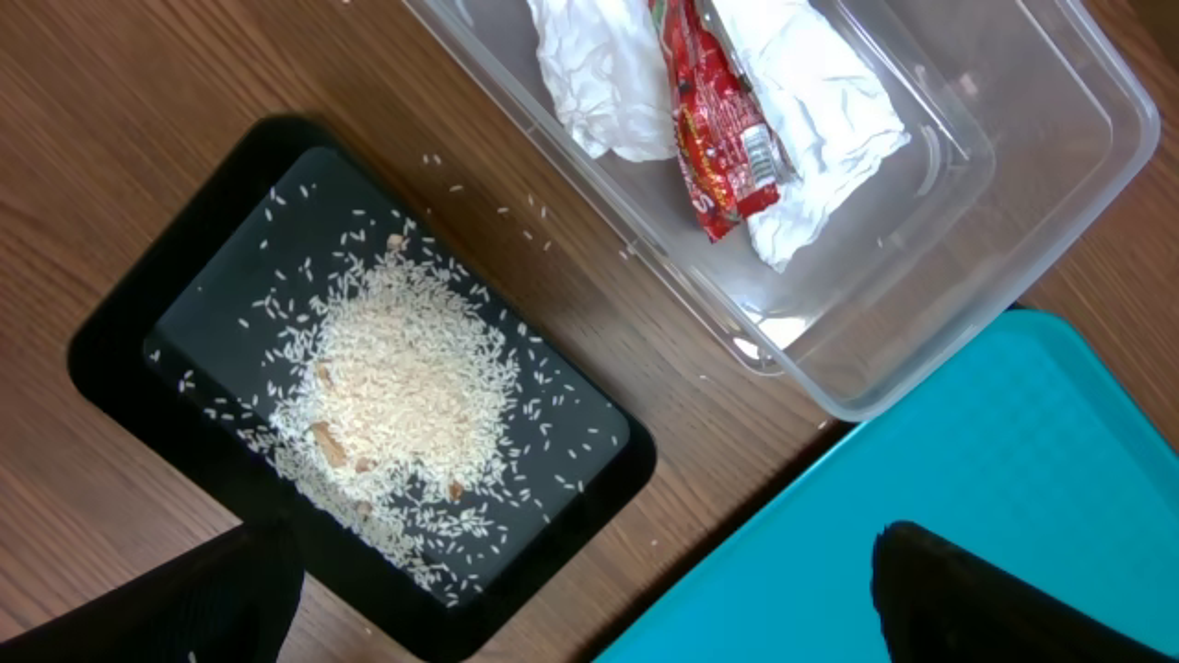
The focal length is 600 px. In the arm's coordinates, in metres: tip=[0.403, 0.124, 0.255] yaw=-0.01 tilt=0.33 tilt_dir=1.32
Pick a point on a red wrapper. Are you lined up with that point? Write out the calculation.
Red wrapper: at (717, 127)
Going straight down, the gripper lands at: (555, 328)
Error right in the picture ≈ 0.085 m
Error up in the picture ≈ 0.110 m
Picture right, in the arm's axes = (cos(yaw), sin(yaw)) = (cos(-0.01), sin(-0.01)) = (1.000, -0.010)
Picture up, in the arm's axes = (-sin(yaw), cos(yaw)) = (0.010, 1.000)
Move = error right × picture right + error up × picture up = 0.085 × (1.000, -0.010) + 0.110 × (0.010, 1.000) = (0.086, 0.109) m
Goal = tip + move = (0.403, 0.124) + (0.086, 0.109) = (0.489, 0.233) m
Length of the move = √(0.086² + 0.109²) = 0.139 m
Lined up (within 0.02 m)? 0.139 ≥ 0.02, so no
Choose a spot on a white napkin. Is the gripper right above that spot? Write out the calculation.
White napkin: at (809, 111)
Going straight down, the gripper lands at: (555, 328)
Error right in the picture ≈ 0.135 m
Error up in the picture ≈ 0.120 m
Picture right, in the arm's axes = (cos(yaw), sin(yaw)) = (cos(-0.01), sin(-0.01)) = (1.000, -0.010)
Picture up, in the arm's axes = (-sin(yaw), cos(yaw)) = (0.010, 1.000)
Move = error right × picture right + error up × picture up = 0.135 × (1.000, -0.010) + 0.120 × (0.010, 1.000) = (0.136, 0.119) m
Goal = tip + move = (0.403, 0.124) + (0.136, 0.119) = (0.539, 0.243) m
Length of the move = √(0.136² + 0.119²) = 0.181 m
Lined up (within 0.02 m)? 0.181 ≥ 0.02, so no
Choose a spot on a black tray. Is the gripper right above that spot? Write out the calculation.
Black tray: at (128, 341)
Going straight down, the gripper lands at: (555, 328)
Error right in the picture ≈ -0.239 m
Error up in the picture ≈ -0.005 m
Picture right, in the arm's axes = (cos(yaw), sin(yaw)) = (cos(-0.01), sin(-0.01)) = (1.000, -0.010)
Picture up, in the arm's axes = (-sin(yaw), cos(yaw)) = (0.010, 1.000)
Move = error right × picture right + error up × picture up = -0.239 × (1.000, -0.010) + (-0.005) × (0.010, 1.000) = (-0.239, -0.003) m
Goal = tip + move = (0.403, 0.124) + (-0.239, -0.003) = (0.164, 0.121) m
Length of the move = √((-0.239)² + (-0.003)²) = 0.239 m
Lined up (within 0.02 m)? 0.239 ≥ 0.02, so no
